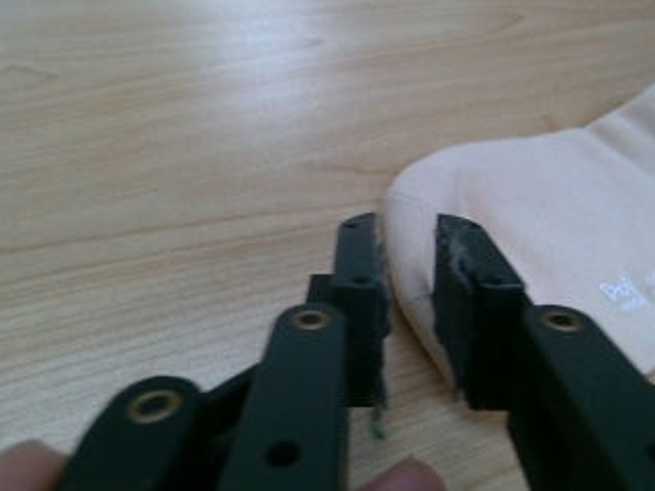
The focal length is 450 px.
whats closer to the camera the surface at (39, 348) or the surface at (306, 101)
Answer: surface at (39, 348)
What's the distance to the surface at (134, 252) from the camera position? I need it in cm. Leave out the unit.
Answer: 12.0
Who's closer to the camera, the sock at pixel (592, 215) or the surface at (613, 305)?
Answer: surface at (613, 305)
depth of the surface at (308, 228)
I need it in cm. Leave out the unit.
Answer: 12.9
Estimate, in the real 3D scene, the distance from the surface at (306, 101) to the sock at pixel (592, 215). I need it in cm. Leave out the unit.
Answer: 10.2
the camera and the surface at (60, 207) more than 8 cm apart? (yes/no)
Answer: Yes
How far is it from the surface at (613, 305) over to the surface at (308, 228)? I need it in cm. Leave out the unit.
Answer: 8.8
